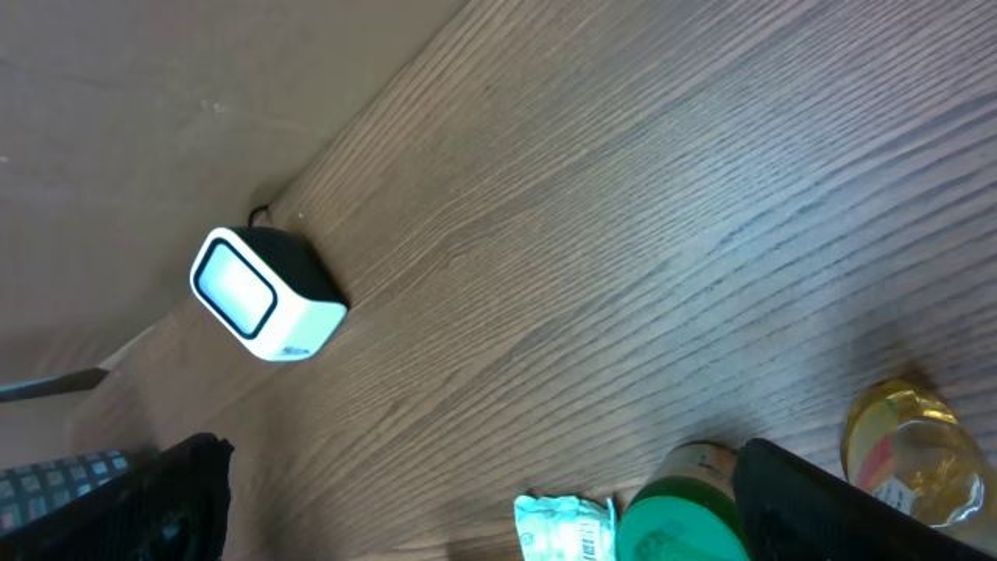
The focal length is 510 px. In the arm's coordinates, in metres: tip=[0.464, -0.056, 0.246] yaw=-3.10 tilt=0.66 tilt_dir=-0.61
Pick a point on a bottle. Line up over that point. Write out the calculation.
Bottle: pixel (915, 465)
Spot straight below the gripper: (712, 323)
Gap right in the image: about 0.088 m
Gap up in the image: about -0.042 m
Image right, in the arm's axes = (cos(yaw), sin(yaw)) = (cos(-3.10), sin(-3.10)) = (-0.999, -0.042)
Image up, in the arm's axes = (-sin(yaw), cos(yaw)) = (0.042, -0.999)
Move = gap right * image right + gap up * image up = 0.088 * (-0.999, -0.042) + (-0.042) * (0.042, -0.999) = (-0.090, 0.038) m
New position = tip + move = (0.464, -0.056) + (-0.090, 0.038) = (0.374, -0.018) m
Distance to move = sqrt((-0.090)^2 + 0.038^2) = 0.098 m
Lined up before the move (within 0.02 m)? 0.098 >= 0.02, so no
